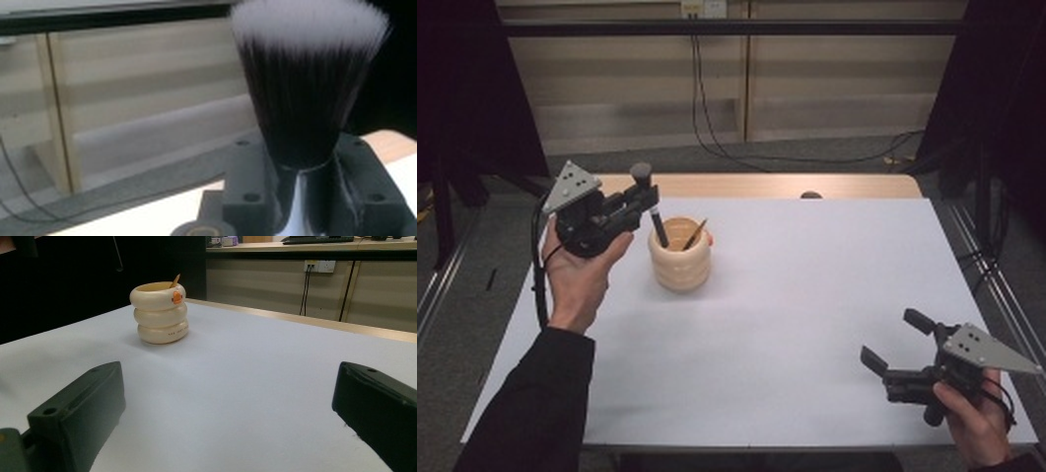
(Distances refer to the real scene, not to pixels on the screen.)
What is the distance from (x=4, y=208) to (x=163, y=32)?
32.17 inches

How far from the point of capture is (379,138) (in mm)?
684

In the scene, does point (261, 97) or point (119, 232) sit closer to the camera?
point (261, 97)

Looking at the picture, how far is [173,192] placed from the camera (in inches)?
66.60

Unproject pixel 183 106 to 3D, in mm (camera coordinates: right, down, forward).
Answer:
(-94, -42, 1736)

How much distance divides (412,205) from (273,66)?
48.7cm

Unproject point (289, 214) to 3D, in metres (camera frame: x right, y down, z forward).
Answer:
(0.017, 0.020, 0.089)

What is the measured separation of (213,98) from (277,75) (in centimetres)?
174.0

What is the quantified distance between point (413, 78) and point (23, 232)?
1372 millimetres

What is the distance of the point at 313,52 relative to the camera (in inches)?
2.75

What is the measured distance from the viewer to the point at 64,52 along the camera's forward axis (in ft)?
4.652

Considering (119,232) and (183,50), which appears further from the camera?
(183,50)

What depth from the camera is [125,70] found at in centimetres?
154.9

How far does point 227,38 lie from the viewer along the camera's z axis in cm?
174.3

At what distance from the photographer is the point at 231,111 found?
2100 millimetres

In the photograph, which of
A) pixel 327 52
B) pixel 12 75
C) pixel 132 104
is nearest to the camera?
pixel 327 52

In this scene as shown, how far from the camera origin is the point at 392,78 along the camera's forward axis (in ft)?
4.695

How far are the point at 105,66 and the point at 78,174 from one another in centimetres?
41.3

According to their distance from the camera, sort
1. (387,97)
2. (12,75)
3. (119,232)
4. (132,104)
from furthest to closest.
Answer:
(132,104) → (387,97) → (12,75) → (119,232)

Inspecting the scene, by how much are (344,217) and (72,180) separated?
1600 millimetres

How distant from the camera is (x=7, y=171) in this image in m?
1.537

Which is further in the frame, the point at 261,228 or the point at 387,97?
the point at 387,97

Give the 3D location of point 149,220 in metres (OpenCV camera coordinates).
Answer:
(-0.065, 0.116, 0.490)
